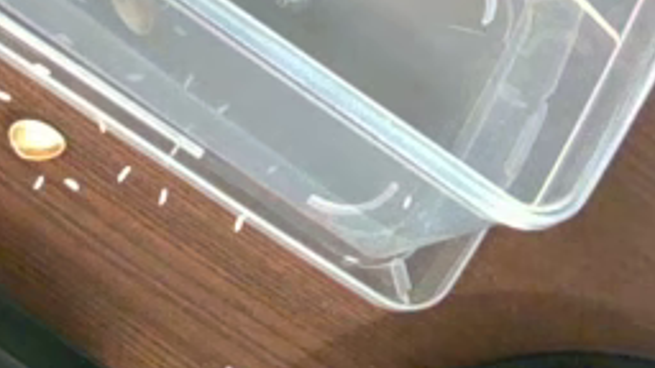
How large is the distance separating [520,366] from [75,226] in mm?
174

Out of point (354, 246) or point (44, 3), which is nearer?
point (44, 3)

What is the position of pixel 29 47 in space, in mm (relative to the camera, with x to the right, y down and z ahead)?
(-112, -52, 302)

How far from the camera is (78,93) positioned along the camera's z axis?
0.30 m

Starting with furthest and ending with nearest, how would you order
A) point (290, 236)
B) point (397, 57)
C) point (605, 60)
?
point (397, 57)
point (290, 236)
point (605, 60)

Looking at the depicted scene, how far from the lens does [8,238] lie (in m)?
0.28

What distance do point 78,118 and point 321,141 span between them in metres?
0.09

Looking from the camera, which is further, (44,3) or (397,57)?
(397,57)

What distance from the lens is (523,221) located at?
0.24m

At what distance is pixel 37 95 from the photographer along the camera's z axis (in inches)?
11.86

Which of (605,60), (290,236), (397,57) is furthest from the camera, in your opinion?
(397,57)

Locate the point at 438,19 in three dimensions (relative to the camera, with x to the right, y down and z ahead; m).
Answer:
(0.046, -0.071, 0.383)

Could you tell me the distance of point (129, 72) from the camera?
0.31m

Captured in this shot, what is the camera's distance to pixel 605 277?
1.240ft

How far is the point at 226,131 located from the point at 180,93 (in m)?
0.02

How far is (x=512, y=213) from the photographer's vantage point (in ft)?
0.79

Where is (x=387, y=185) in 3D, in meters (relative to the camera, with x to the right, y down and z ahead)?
(0.021, 0.001, 0.330)

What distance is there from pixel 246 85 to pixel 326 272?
0.264 feet

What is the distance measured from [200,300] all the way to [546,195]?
0.411ft

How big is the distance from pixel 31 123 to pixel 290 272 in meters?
0.11

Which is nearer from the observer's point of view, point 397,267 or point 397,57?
point 397,267

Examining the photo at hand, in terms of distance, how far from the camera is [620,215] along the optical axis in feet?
1.28

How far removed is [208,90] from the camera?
1.024 feet
